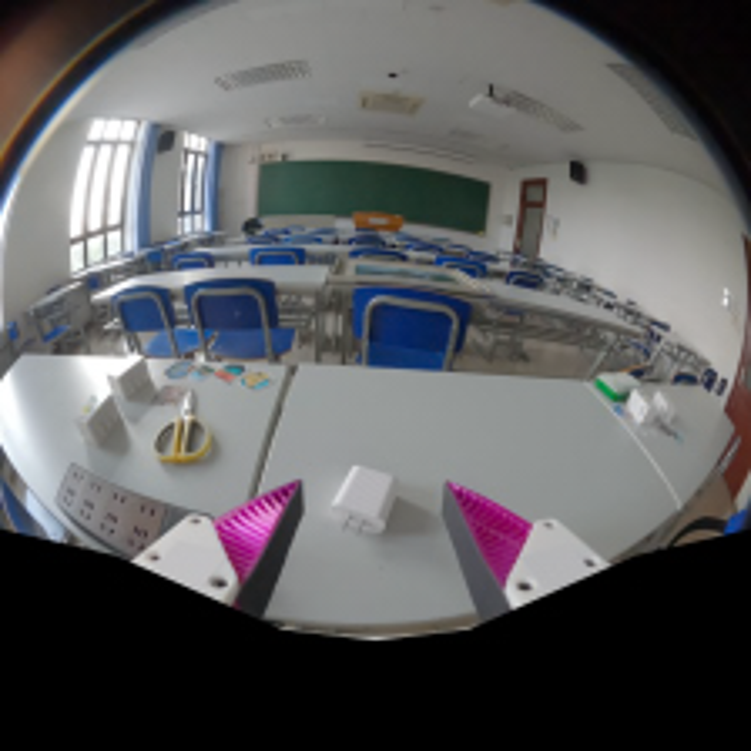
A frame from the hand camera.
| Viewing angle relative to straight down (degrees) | 59 |
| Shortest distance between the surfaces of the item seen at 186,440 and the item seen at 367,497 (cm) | 16.5 |
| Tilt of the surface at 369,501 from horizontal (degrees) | 6 |
